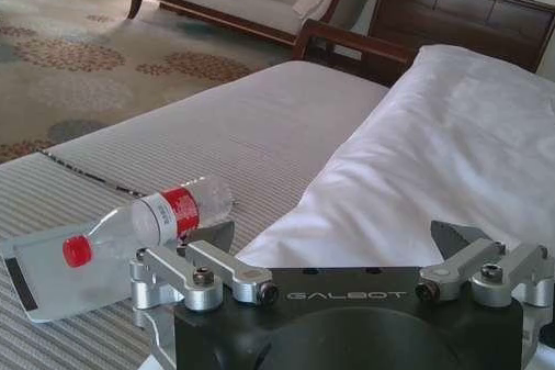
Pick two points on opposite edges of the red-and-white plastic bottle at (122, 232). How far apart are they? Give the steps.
Physical span ≈ 22.1 cm
Edges: (64, 257), (229, 189)
Span in pixels = √((229 − 64)² + (257 − 189)²) = 178 px
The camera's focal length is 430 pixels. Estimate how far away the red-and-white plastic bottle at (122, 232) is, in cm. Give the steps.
Distance from the camera = focal length × physical span / span in pixels = 430 × 22.1 / 178 = 53.4 cm
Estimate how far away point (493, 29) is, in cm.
282.2
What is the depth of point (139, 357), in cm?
41.0
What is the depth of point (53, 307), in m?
0.423
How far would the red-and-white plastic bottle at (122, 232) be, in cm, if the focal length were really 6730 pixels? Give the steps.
Distance from the camera = focal length × physical span / span in pixels = 6730 × 22.1 / 178 = 835.6 cm
